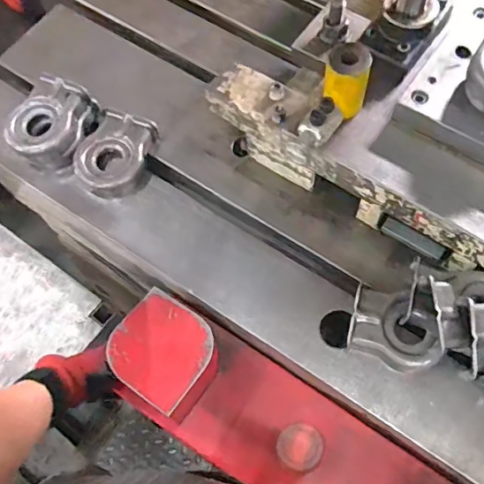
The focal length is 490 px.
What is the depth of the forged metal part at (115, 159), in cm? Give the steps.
Edges: (129, 114), (98, 196)
Physical span ≈ 12.6 cm
Span in pixels = √((129 − 98)² + (196 − 114)²) = 88 px
Depth = focal length × physical span / span in pixels = 490 × 12.6 / 88 = 70.2 cm
